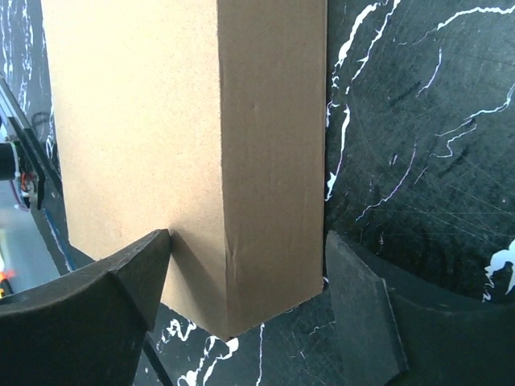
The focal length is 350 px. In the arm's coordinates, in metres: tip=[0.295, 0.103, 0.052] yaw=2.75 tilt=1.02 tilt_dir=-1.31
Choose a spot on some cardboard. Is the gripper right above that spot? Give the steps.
Cardboard: pixel (189, 76)
Where the gripper would land: (246, 237)
Gap right in the picture ≈ -0.003 m
Gap up in the picture ≈ 0.063 m
Picture right, in the arm's axes = (cos(yaw), sin(yaw)) = (cos(2.75), sin(2.75)) = (-0.924, 0.382)
Picture up, in the arm's axes = (-sin(yaw), cos(yaw)) = (-0.382, -0.924)
Move = gap right × picture right + gap up × picture up = -0.003 × (-0.924, 0.382) + 0.063 × (-0.382, -0.924) = (-0.021, -0.059) m
Goal = tip + move = (0.295, 0.103) + (-0.021, -0.059) = (0.274, 0.044) m
Length of the move = √((-0.021)² + (-0.059)²) = 0.063 m
Lined up (within 0.02 m)? 0.063 ≥ 0.02, so no
